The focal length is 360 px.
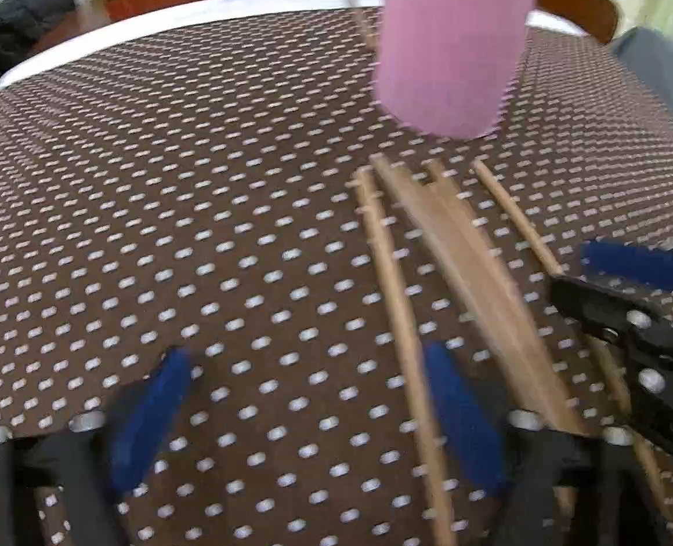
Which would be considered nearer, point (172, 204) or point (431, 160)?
point (172, 204)

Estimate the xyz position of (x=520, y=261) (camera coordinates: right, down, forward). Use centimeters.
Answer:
(8.6, -0.4, 15.2)

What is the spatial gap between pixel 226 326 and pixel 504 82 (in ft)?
0.609

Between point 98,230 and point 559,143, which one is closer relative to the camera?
point 98,230

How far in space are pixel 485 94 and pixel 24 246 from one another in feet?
0.862

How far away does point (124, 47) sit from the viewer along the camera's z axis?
246 mm

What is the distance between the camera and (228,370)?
122 millimetres

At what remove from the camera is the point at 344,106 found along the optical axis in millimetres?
199

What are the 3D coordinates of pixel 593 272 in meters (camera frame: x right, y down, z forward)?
(0.131, 0.001, 0.148)

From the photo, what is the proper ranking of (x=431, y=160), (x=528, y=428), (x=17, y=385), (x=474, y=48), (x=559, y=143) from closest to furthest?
(x=528, y=428)
(x=17, y=385)
(x=474, y=48)
(x=431, y=160)
(x=559, y=143)

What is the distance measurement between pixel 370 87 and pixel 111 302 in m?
0.198

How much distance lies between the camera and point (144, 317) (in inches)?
5.03

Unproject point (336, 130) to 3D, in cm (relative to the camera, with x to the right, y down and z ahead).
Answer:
(0.1, -7.8, 18.7)

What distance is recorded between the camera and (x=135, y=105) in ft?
0.643

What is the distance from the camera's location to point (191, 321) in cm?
12.9

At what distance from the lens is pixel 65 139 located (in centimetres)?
17.8

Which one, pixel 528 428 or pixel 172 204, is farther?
pixel 172 204

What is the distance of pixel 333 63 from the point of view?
0.225 m

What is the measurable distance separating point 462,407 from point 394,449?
3.5 centimetres

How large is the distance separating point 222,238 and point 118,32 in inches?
12.86

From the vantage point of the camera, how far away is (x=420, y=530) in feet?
0.321

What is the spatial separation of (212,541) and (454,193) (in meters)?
0.179

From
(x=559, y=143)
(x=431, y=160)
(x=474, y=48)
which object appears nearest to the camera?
(x=474, y=48)
